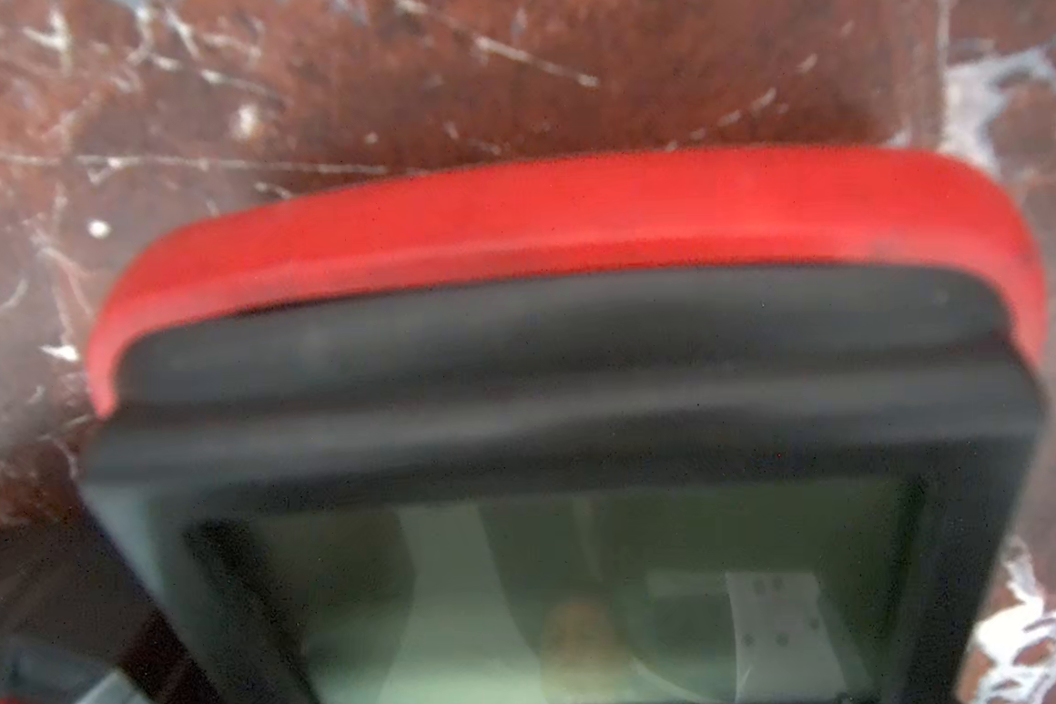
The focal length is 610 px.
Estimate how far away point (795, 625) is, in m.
0.062
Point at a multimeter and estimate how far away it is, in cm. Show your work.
Pixel: (546, 350)
Endpoints: (106, 529), (1004, 529)
Size in pixels = 1004 - 106 = 898 px
Actual size ≈ 7.7 cm
Distance from the camera = focal length · actual size / size in pixels = 610 · 7.7 / 898 = 5.2 cm
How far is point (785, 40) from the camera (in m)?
0.065
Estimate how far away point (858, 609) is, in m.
0.060
